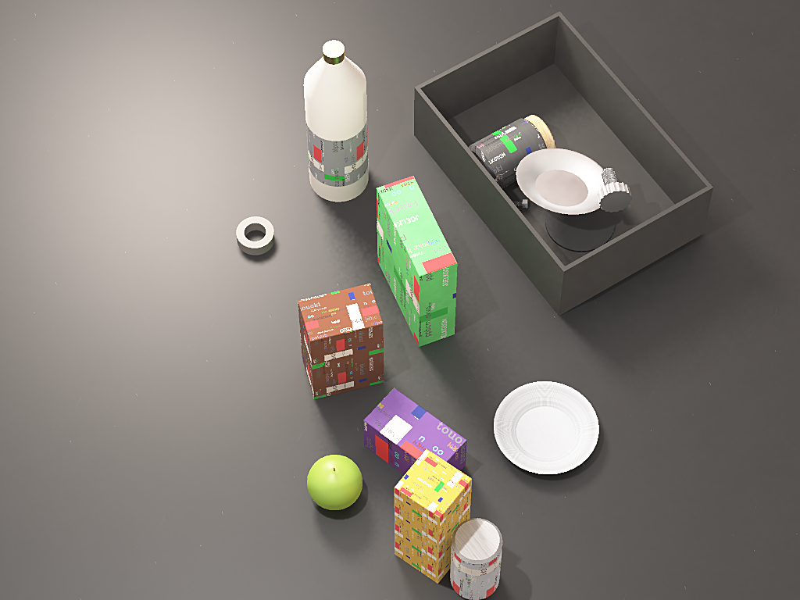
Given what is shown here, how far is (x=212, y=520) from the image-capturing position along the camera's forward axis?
3030 millimetres

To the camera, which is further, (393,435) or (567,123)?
(567,123)

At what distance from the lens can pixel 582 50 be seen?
3.32 meters

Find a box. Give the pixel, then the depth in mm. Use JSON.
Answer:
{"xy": [410, 433], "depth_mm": 3014}

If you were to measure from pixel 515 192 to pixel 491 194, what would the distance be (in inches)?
4.63

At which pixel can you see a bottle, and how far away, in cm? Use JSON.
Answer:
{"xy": [337, 125], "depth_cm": 313.6}

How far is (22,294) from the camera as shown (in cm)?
321.7

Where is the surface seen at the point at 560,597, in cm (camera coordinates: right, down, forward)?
(21.4, 39.7, 297.0)

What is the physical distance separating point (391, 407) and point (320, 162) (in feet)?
1.34

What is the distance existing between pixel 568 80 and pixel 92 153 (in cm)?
73.2

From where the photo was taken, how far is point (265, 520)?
302.9cm

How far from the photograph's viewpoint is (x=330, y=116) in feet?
10.23

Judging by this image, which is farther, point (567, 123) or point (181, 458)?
point (567, 123)

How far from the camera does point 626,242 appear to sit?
314.1cm

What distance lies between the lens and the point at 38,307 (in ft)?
10.52

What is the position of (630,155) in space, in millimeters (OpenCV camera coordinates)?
(346, -217, 3341)

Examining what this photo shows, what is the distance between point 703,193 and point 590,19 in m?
0.45

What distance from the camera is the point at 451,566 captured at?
115.30 inches

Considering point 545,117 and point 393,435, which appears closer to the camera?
point 393,435
